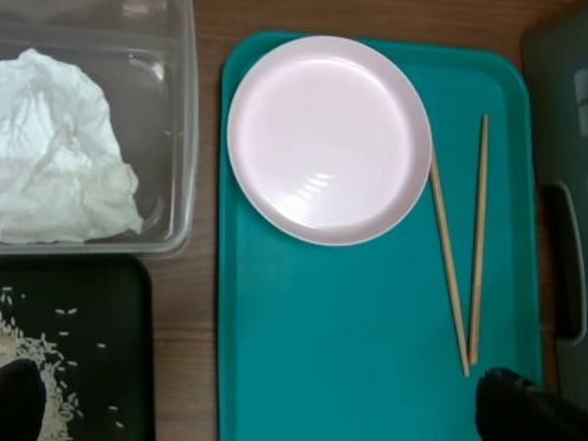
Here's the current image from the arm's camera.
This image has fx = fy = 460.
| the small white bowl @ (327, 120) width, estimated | 18.8 centimeters |
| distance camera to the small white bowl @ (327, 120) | 41.5 centimeters |
